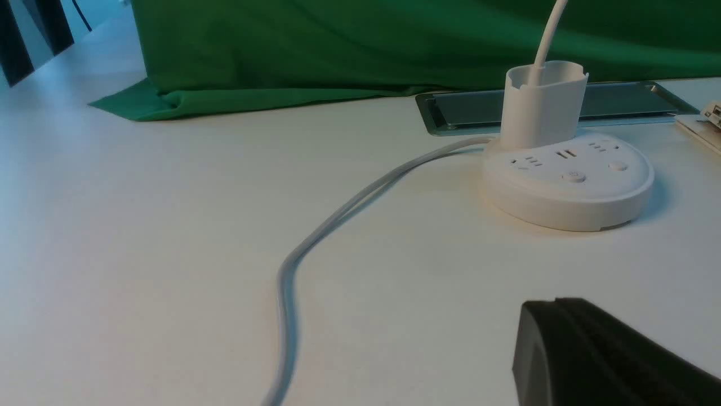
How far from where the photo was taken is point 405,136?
1.772ft

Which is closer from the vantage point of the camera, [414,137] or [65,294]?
[65,294]

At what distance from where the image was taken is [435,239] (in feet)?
1.281

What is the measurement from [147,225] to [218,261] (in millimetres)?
86

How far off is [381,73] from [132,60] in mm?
426

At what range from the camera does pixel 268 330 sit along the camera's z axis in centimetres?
32.0

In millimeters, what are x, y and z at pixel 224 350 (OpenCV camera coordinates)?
(-84, 85, 308)

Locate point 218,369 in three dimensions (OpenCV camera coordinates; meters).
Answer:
(-0.084, 0.093, 0.296)

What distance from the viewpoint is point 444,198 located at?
1.437ft

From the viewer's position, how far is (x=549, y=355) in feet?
0.302

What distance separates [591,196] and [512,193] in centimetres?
5.7

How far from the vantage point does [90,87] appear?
702 millimetres

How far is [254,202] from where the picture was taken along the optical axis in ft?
1.457

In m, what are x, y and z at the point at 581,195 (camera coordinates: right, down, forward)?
(0.163, -0.010, 0.382)

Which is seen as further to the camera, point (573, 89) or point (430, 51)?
point (430, 51)

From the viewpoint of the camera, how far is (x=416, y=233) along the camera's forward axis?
398 millimetres

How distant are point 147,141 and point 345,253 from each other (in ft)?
0.982

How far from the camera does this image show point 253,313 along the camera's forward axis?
1.091ft

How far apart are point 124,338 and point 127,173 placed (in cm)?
22.5

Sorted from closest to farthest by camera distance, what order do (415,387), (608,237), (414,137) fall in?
1. (415,387)
2. (608,237)
3. (414,137)

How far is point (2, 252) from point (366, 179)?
0.300 metres

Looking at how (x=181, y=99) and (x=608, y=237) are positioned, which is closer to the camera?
(x=608, y=237)

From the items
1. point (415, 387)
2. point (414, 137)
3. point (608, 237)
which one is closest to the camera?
point (415, 387)
